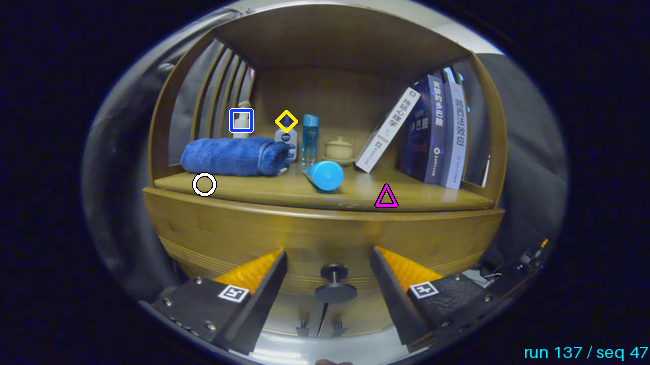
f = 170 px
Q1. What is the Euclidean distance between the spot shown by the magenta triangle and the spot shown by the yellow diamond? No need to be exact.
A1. roughly 0.35 m

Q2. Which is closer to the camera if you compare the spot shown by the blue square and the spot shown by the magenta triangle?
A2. the spot shown by the magenta triangle

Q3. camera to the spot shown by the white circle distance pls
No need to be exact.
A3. roughly 0.16 m

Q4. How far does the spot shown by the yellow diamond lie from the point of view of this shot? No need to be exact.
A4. roughly 0.40 m

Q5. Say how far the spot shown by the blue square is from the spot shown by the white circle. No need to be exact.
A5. roughly 0.30 m

